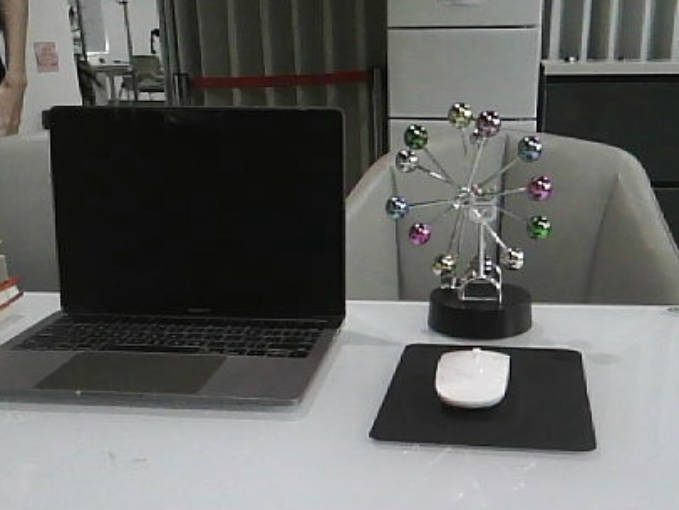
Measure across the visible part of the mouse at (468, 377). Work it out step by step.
True size ≈ 5.6 cm
Opposite edges: (437, 374), (507, 382)
Apparent size = √((507 - 437)² + (382 - 374)²) = 70 px
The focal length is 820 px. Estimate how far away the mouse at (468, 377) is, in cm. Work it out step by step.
Depth = focal length × true size / apparent size = 820 × 5.6 / 70 = 65.6 cm
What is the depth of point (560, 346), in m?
0.786
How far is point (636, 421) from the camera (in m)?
0.632
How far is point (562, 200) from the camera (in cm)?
102.7
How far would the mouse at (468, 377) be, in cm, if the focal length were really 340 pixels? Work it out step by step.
Depth = focal length × true size / apparent size = 340 × 5.6 / 70 = 27.2 cm
